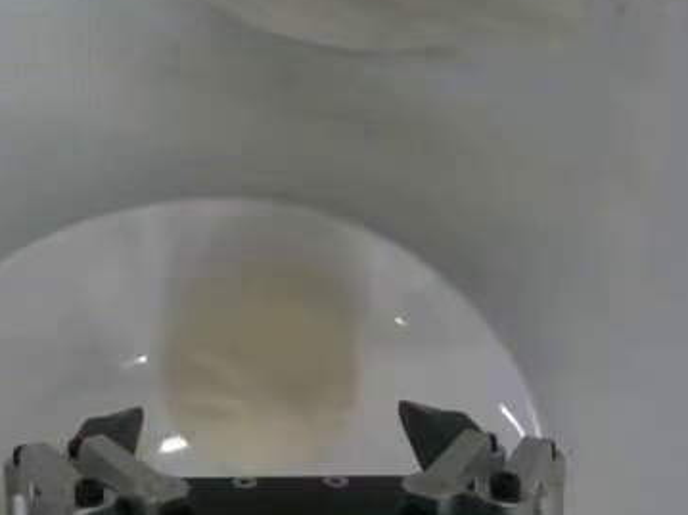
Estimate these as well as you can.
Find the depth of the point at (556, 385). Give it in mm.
327
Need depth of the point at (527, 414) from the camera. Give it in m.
0.290
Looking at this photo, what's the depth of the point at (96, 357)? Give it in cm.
23.1
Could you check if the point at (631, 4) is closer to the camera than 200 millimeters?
no
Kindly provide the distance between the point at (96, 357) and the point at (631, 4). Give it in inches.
12.4
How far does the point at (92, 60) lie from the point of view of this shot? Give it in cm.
24.0
